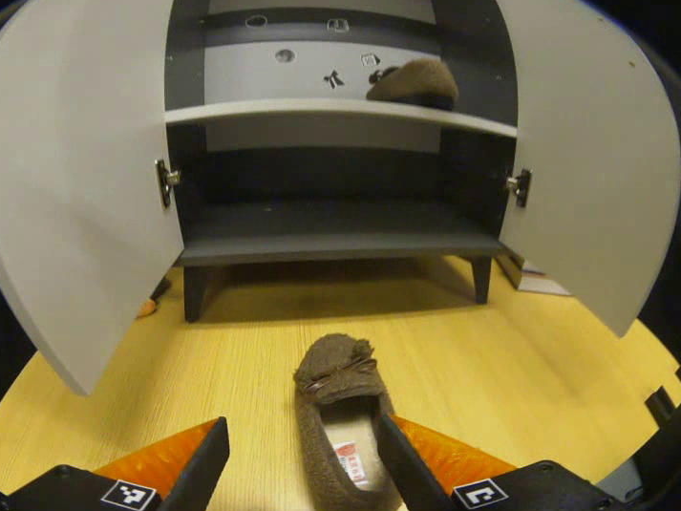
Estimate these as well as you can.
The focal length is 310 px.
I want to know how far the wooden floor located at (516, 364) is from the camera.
0.326 meters
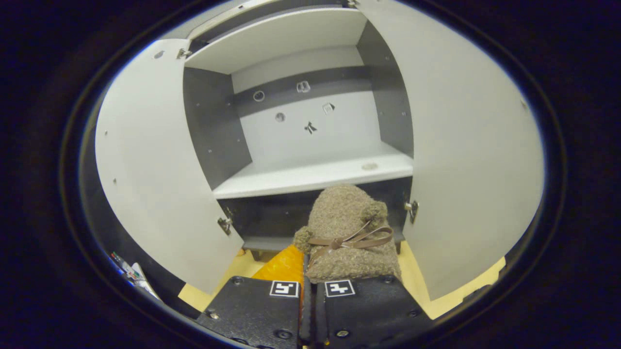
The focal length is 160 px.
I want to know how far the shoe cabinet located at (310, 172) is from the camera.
0.373 meters
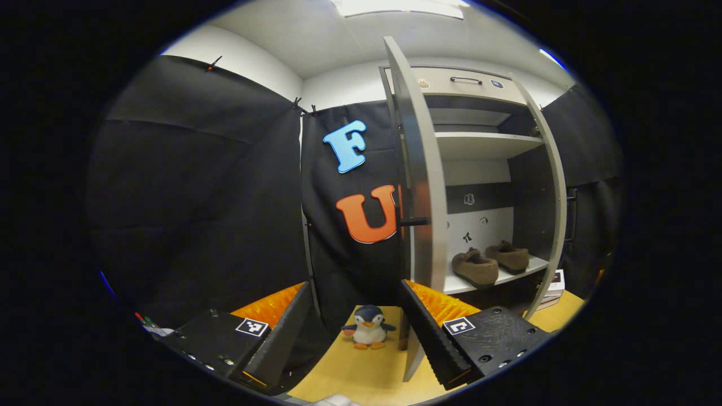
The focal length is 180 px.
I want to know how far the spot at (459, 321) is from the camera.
0.064 meters
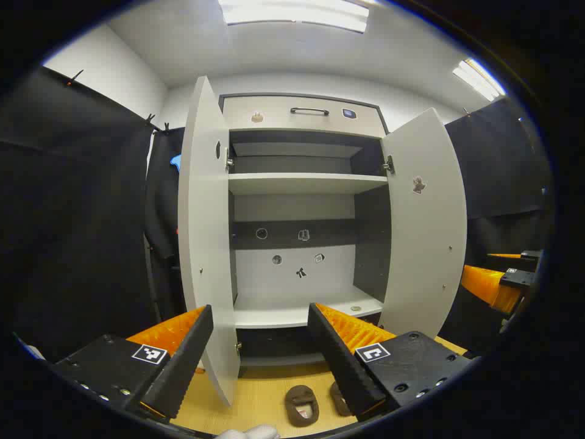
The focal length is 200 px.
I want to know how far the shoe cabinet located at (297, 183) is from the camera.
0.588 meters
